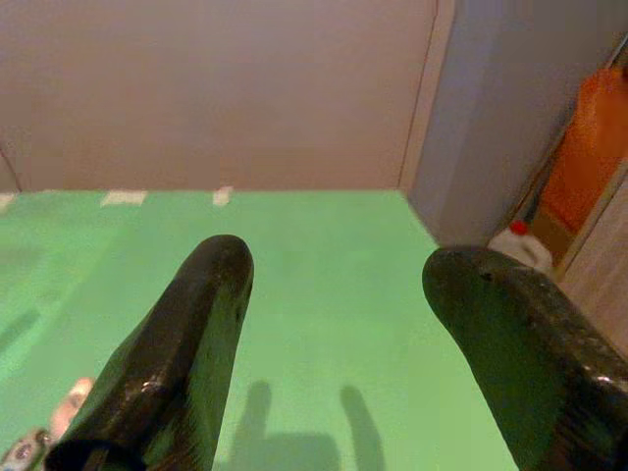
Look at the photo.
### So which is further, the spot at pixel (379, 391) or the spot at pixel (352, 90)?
The spot at pixel (352, 90) is farther.

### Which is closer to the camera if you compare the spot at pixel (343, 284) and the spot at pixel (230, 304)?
It's the spot at pixel (230, 304).

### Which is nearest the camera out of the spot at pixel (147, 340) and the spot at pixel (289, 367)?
The spot at pixel (147, 340) is in front.

